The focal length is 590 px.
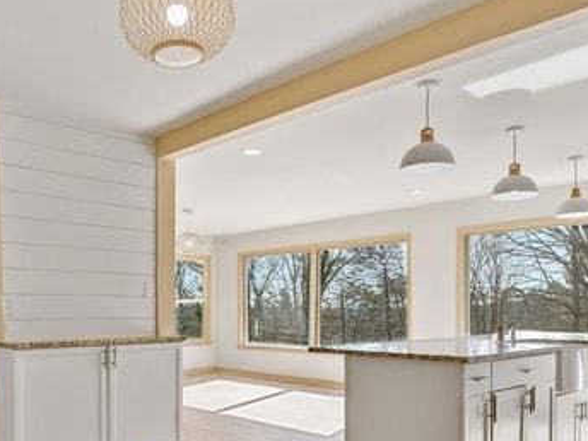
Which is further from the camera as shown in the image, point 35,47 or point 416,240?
point 416,240

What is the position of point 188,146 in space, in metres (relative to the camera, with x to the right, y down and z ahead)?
(-0.76, -0.52, 4.23)

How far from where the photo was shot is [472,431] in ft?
9.15

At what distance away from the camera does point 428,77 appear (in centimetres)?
339

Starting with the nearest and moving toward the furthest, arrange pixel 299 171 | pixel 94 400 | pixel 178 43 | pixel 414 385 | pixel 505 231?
pixel 178 43 → pixel 414 385 → pixel 94 400 → pixel 299 171 → pixel 505 231

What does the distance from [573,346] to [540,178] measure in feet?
8.26

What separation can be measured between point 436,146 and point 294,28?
1087 mm

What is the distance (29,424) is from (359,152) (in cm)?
322

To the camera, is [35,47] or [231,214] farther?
[231,214]

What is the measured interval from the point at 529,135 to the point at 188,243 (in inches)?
175

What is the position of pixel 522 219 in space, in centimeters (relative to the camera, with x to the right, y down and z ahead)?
(254, 1, 672)

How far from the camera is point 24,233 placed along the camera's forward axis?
3772mm

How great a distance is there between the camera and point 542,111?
403 centimetres

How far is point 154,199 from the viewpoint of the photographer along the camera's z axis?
455cm

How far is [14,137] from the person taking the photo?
150 inches

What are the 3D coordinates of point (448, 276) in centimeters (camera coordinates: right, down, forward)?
(189, 70, 727)

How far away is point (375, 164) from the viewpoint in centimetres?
539

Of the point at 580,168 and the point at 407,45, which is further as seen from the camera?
the point at 580,168

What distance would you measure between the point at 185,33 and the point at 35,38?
1.35m

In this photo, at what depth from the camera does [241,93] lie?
3677 millimetres

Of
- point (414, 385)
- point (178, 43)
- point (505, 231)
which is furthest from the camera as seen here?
point (505, 231)

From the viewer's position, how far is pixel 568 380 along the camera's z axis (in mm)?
3719

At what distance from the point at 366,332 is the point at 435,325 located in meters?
1.16
